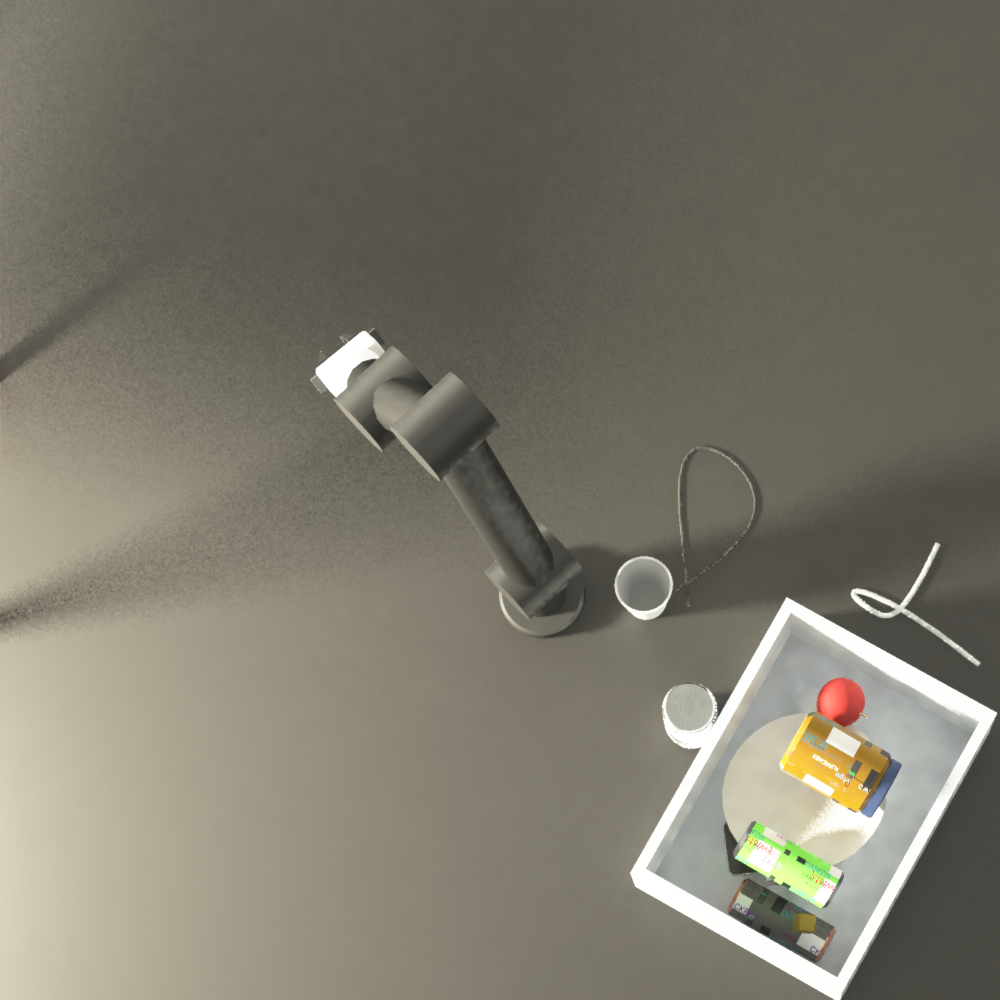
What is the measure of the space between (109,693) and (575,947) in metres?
0.70

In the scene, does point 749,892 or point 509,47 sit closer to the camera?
point 749,892

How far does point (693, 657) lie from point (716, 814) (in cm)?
20.9

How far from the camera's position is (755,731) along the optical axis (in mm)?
4842

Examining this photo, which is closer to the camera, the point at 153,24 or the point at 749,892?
the point at 749,892

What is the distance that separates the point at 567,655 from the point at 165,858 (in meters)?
0.59

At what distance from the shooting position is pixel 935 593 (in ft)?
15.96

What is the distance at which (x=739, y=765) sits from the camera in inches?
187.66

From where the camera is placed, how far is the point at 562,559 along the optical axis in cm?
467.6

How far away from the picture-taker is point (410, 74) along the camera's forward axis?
5059 mm

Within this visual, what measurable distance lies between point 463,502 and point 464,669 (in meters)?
0.55

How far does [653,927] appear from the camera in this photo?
4803 millimetres

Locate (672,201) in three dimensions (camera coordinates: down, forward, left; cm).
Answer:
(-40.1, 499.6, -23.1)

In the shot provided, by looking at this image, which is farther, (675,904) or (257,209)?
(257,209)

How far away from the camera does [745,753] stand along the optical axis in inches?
187.82

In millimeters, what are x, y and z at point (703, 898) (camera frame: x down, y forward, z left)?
(514, 4803, -263)

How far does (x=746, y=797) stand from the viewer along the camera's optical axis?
475.2cm
